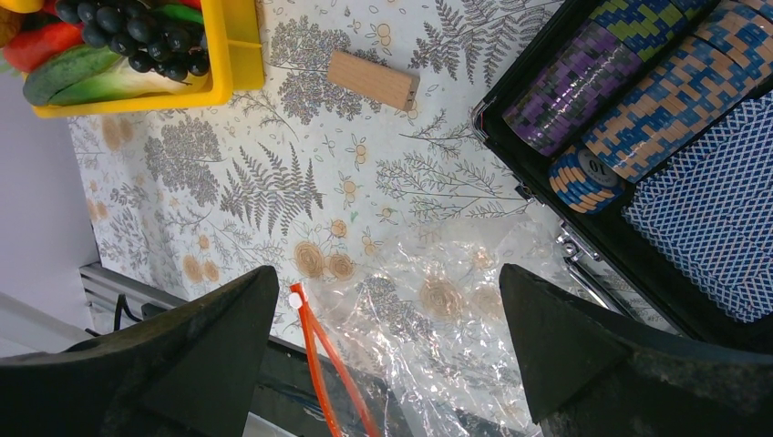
from the fingertips, is the green vegetable @ <81, 61> under 50cm away
Write 1 for yes and 0 for no.
Answer: 1
How far is the yellow tray @ <226, 23> from the end effector fingertips in cm?
Answer: 28.5cm
